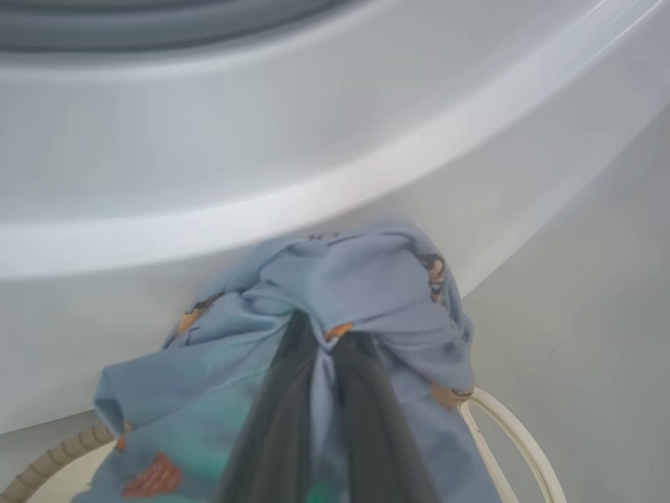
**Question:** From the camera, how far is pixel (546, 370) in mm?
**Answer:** I'd say 423 millimetres.

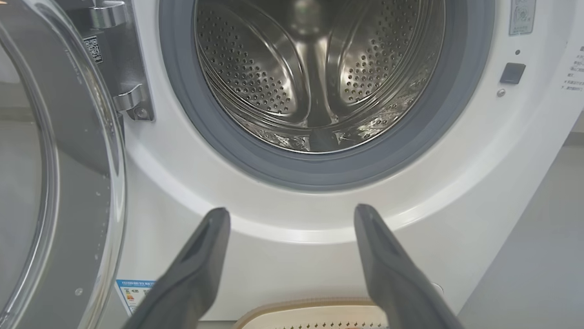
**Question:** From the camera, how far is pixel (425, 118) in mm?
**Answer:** I'd say 374 millimetres.

